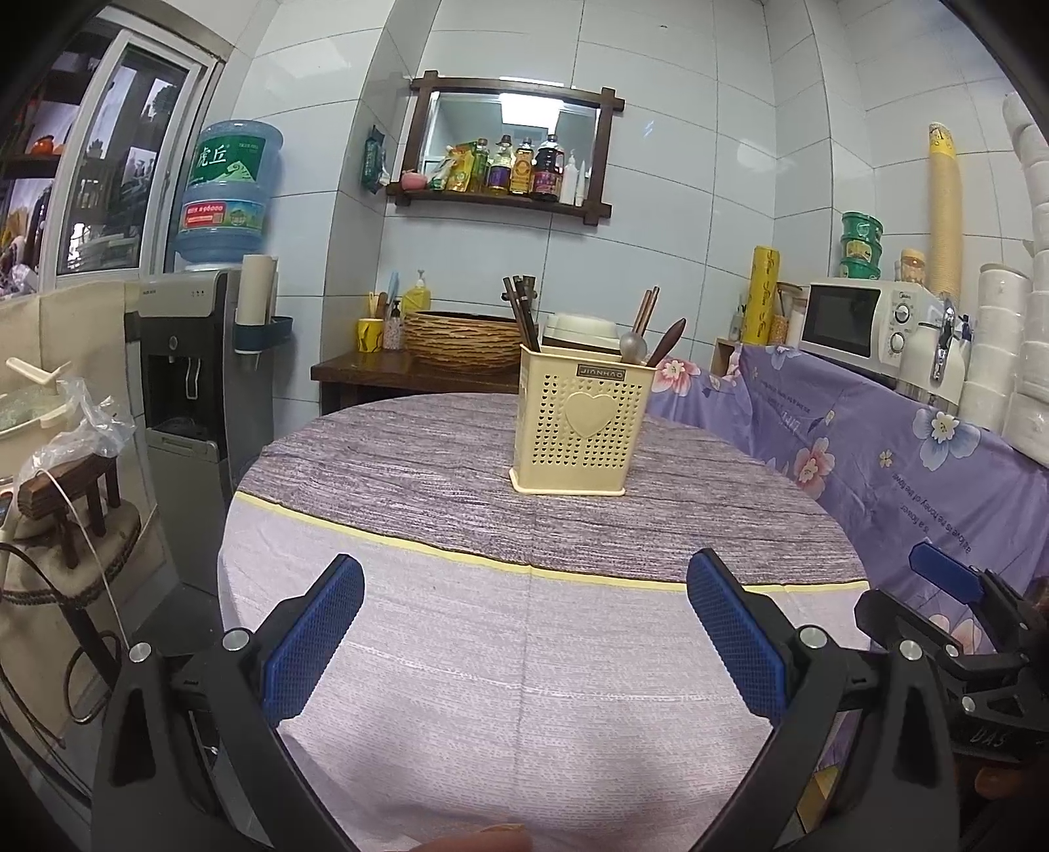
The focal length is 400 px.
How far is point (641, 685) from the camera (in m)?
0.209
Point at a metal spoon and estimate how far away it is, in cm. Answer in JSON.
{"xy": [633, 345], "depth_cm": 44.5}
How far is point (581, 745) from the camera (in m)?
0.167
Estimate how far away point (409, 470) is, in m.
0.451
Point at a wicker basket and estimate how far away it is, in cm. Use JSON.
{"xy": [466, 341], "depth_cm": 96.7}
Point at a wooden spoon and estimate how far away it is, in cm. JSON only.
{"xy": [669, 341], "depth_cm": 40.0}
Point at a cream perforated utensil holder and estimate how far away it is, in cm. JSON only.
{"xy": [577, 423], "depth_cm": 42.2}
